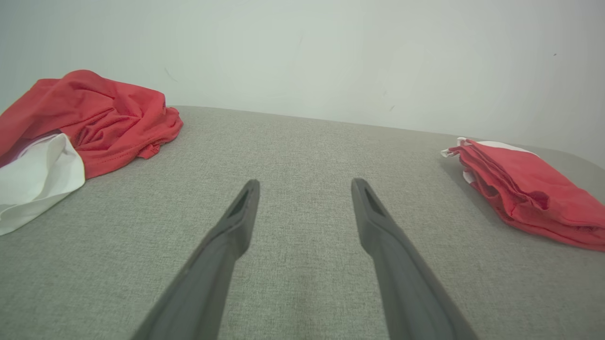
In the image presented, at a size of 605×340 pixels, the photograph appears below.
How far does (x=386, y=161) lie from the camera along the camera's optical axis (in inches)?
12.54

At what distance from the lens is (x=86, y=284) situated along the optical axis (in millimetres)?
159

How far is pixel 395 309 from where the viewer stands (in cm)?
6.3

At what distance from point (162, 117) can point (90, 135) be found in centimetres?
8.4

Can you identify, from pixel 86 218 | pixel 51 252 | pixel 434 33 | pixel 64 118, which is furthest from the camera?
pixel 434 33

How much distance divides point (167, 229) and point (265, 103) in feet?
1.539

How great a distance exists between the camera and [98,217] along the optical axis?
201 millimetres

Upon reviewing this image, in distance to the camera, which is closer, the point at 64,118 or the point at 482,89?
the point at 64,118

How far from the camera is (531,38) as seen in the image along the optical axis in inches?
20.19

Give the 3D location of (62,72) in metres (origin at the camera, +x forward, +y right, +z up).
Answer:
(0.546, -0.613, 0.274)

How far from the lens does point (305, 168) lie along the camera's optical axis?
28.2 centimetres

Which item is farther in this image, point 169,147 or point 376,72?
point 376,72

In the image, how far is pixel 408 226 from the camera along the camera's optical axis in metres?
0.226

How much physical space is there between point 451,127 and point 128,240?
2.464 ft

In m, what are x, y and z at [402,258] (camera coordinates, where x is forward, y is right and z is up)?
(0.068, 0.030, -0.024)

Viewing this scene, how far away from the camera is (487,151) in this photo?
284mm

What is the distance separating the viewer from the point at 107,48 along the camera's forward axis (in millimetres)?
522

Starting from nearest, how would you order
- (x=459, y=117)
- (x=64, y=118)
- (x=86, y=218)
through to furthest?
(x=86, y=218) → (x=64, y=118) → (x=459, y=117)

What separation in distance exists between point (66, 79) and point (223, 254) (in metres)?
0.339

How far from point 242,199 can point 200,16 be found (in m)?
0.582

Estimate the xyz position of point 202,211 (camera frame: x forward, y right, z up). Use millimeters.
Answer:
(216, -95, -31)

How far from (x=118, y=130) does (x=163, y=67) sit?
1.242 feet

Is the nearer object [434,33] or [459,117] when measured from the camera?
[434,33]
